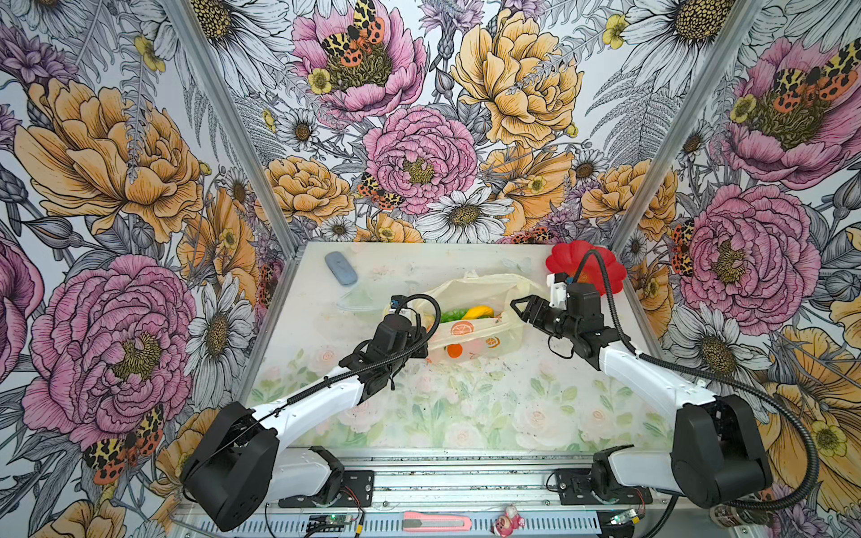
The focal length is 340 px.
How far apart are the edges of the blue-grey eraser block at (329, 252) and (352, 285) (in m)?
0.16
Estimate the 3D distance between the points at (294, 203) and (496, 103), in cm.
70.7
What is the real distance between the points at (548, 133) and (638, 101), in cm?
23.1
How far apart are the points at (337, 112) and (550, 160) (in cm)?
61.9
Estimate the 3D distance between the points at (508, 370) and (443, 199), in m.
0.58
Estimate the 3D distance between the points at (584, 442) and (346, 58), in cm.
108.5
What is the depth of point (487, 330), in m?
0.86
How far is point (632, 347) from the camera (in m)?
0.58
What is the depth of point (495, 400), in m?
0.89
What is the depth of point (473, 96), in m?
0.88
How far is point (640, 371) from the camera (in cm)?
53.9
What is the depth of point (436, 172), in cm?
104.7
